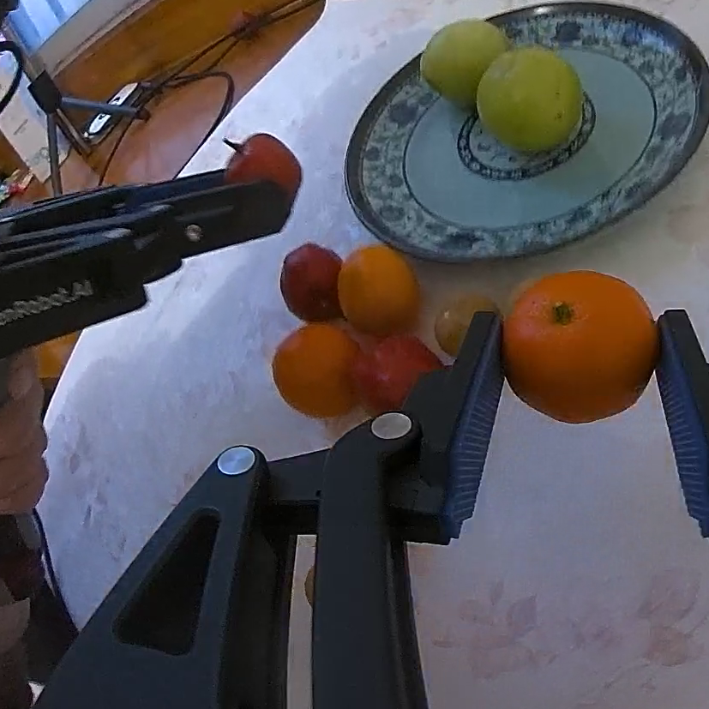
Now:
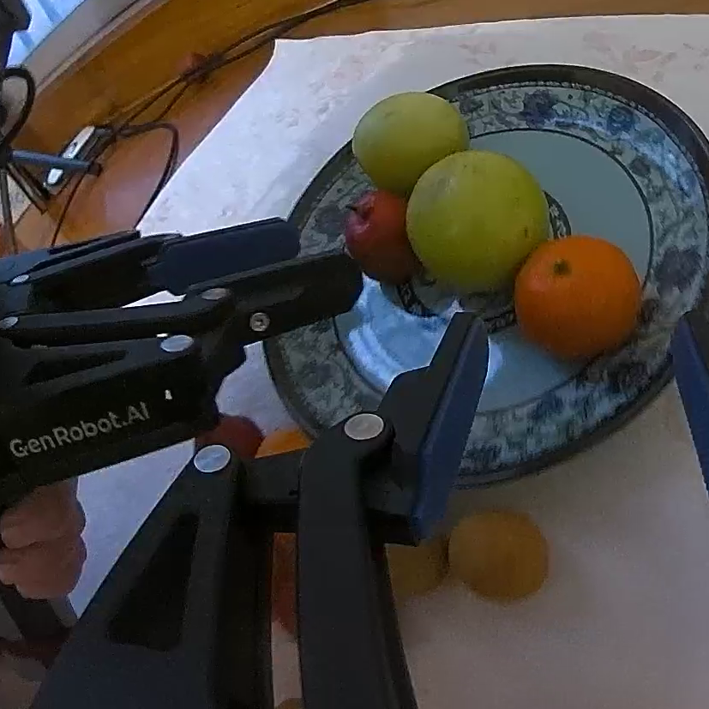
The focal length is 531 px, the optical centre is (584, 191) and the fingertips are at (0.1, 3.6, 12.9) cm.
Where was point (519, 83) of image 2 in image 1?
[552, 15]
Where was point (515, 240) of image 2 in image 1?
[552, 121]
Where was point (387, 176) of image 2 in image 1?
[449, 80]
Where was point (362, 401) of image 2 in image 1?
[432, 229]
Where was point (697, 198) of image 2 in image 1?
[689, 81]
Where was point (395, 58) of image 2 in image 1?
[441, 8]
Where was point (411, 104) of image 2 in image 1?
[465, 28]
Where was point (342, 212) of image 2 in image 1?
[410, 107]
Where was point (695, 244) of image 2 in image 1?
[687, 109]
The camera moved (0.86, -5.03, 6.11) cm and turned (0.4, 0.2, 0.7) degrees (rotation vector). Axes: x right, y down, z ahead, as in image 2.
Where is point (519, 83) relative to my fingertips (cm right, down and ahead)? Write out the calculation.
Match in image 1: (552, 15)
Lens distortion: too large to triangulate
Depth by eye ≈ 23.2 cm
Right of the camera = (x - centre x) × depth / focal length = (519 - 584) × 23.2 / 531 = -2.8 cm
Down from the camera = (y - centre y) × depth / focal length = (83 - 191) × 23.2 / 531 = -4.7 cm
Offset = (right, down, depth) - fingertips = (-2.8, -4.7, 23.2) - (0.1, 3.6, 12.9) = (-2.9, -8.3, 10.3) cm
Between the fingers? no
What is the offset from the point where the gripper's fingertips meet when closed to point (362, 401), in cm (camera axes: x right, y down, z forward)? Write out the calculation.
Match in image 1: (432, 229)
Lens distortion: too large to triangulate
Depth by eye ≈ 15.3 cm
Right of the camera ≈ -7.3 cm
Down from the camera ≈ 6.9 cm
Offset = (right, down, depth) - fingertips = (-7.3, 6.9, 15.3) - (0.1, 3.6, 12.9) = (-7.4, 3.3, 2.4) cm
Between the fingers? no
